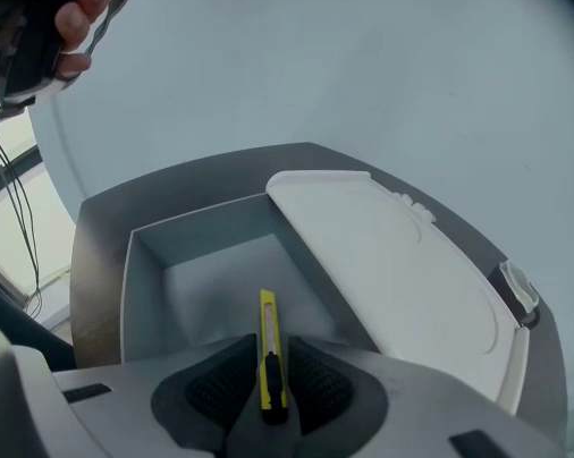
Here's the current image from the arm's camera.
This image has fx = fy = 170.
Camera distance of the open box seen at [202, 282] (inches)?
About 6 in.
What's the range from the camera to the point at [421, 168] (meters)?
It's about 0.54 m away.
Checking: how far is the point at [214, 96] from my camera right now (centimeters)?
I'd estimate 52 cm.
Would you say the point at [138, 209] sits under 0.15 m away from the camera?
no
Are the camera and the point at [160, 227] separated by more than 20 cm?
no
